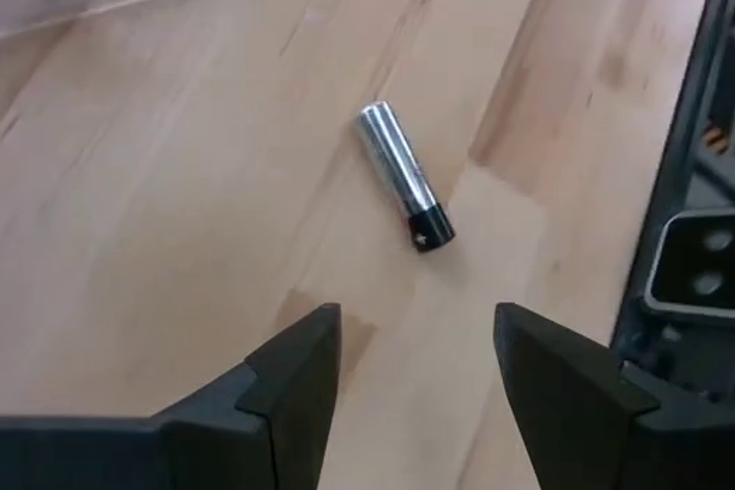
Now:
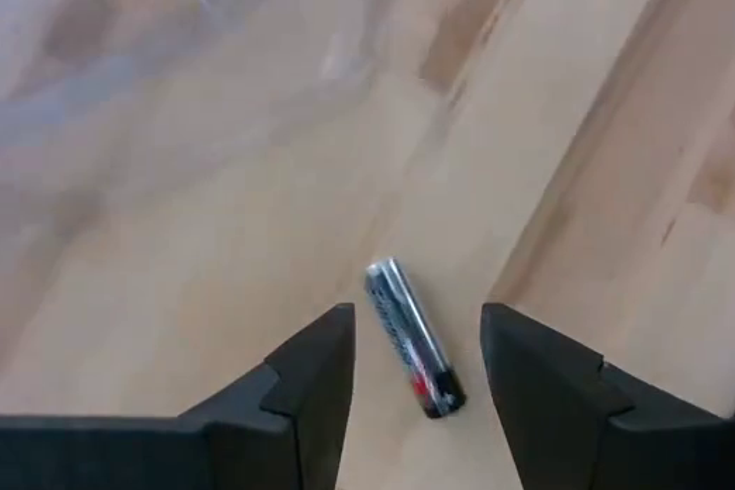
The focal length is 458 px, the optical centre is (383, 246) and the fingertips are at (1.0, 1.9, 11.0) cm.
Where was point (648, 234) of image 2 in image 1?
[577, 101]
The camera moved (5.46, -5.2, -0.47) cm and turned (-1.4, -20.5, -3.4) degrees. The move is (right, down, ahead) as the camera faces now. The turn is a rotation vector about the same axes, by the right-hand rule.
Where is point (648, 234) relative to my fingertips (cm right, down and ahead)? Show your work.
In image 1: (577, 101)
Lens distortion: small
With the camera's turn undone = (577, 101) rotated by (1.4, 20.5, 3.4) degrees = (833, 68)
Parallax in x = 833 − 648 = 185 px
Pixels from centre = 833 − 383 = 450 px
Depth = (focal length × move right − pixels from centre × move ahead) ÷ parallax = (458 × 5.46 − 450 × (-0.47)) ÷ 185 = (2500.68 − (-211.5)) ÷ 185 = 2712.18 ÷ 185 = 14.7 cm
Right of the camera = (x − centre x) × depth ÷ focal length = (648 − 383) × 14.7 ÷ 458 = 8.5 cm
Down from the camera = (y − centre y) × depth ÷ focal length = (234 − 246) × 14.7 ÷ 458 = -0.4 cm
From the fingertips = (right, down, depth) − fingertips = (8.5, -0.4, 14.7) − (1.0, 1.9, 11.0) = (7.5, -2.3, 3.7) cm
Would closing now pinch that exact spot? no
